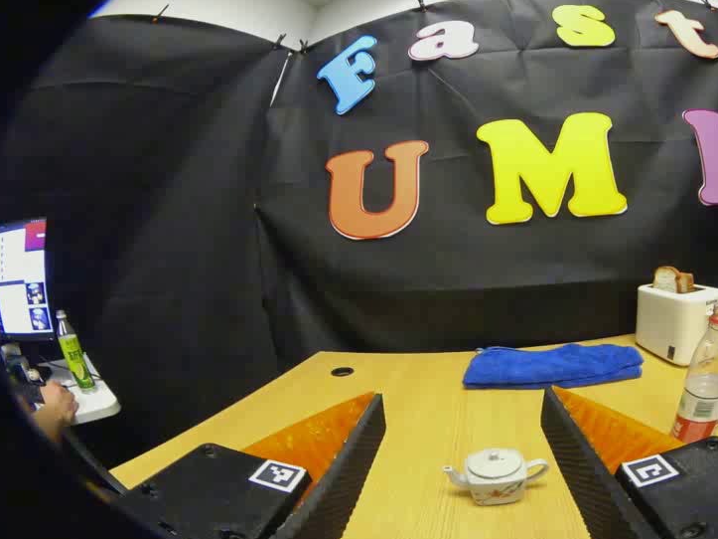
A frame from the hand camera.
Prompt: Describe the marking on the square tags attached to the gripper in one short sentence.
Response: They have black-and-white blocky patterns, like fiducial markers.

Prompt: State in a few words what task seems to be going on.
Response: Gripper reaching for an object

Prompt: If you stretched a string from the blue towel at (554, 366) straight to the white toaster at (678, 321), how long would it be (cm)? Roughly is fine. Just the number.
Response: 25

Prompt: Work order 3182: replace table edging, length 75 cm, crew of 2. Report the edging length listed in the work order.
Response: 75 cm

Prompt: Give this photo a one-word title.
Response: Teapot

